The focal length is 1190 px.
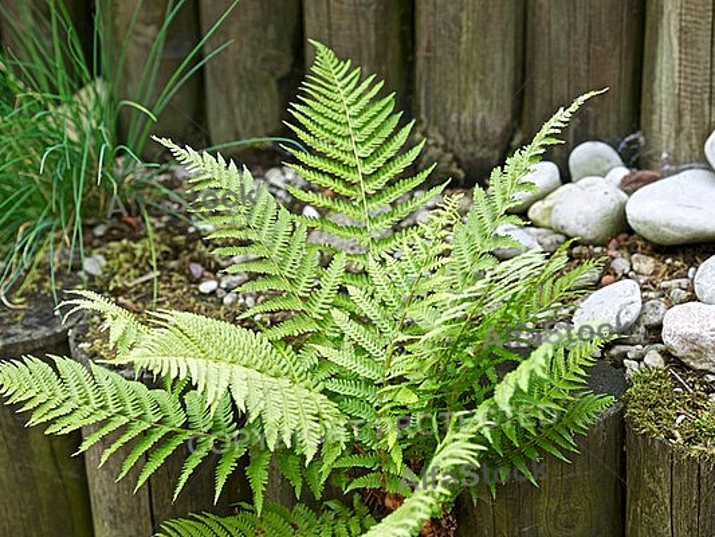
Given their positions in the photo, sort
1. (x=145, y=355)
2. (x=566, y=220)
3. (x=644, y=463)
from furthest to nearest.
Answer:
(x=566, y=220), (x=644, y=463), (x=145, y=355)

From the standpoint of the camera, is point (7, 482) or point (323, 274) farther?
point (7, 482)

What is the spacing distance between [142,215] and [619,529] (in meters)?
1.58

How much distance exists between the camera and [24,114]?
3150 mm

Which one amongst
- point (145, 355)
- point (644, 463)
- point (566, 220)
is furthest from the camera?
point (566, 220)

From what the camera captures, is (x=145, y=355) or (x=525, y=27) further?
(x=525, y=27)

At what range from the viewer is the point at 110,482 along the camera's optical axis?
9.13 ft

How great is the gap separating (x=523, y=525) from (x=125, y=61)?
184 cm

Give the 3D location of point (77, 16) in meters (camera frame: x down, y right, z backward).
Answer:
(-0.74, -0.83, -3.51)

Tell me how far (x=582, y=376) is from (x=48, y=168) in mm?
1522

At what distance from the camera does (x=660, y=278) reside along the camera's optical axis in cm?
278

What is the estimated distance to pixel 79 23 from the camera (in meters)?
3.53

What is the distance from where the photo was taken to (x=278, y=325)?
255cm

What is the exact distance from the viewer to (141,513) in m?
2.78

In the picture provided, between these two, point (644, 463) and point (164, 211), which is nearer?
point (644, 463)

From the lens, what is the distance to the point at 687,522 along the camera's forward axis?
93.1 inches

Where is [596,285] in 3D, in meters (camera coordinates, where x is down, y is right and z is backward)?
(0.04, 0.57, -2.81)

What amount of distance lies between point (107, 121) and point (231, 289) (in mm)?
602

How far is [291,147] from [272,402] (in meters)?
1.53

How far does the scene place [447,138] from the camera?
322 centimetres

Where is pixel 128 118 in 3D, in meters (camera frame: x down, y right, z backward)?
(-0.44, -0.68, -3.50)

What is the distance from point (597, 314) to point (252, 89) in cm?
132

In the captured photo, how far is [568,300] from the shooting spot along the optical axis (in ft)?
8.98
